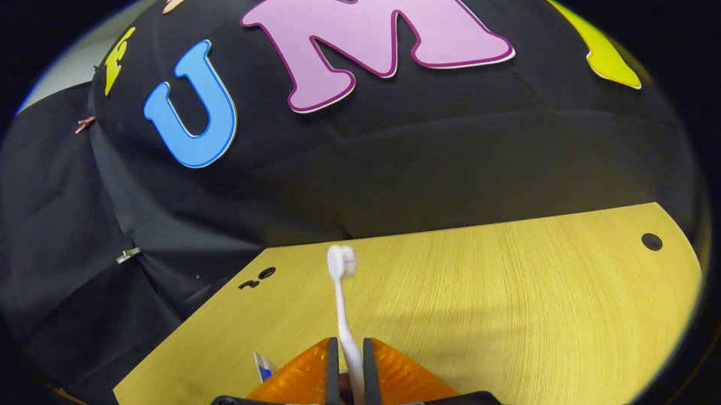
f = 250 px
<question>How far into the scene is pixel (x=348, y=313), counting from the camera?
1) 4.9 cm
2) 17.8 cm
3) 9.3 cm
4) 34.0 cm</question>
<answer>4</answer>
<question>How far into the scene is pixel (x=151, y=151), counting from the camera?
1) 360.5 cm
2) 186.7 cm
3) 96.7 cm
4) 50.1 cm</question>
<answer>4</answer>
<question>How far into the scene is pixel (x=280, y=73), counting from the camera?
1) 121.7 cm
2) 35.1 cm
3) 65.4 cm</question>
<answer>2</answer>
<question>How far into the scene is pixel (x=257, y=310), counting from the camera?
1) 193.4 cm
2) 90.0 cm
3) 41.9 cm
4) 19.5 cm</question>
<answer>3</answer>
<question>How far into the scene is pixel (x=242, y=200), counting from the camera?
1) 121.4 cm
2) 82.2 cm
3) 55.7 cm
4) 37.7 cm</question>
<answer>3</answer>
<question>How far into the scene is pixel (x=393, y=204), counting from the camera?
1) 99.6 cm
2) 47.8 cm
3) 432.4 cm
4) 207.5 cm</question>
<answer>2</answer>
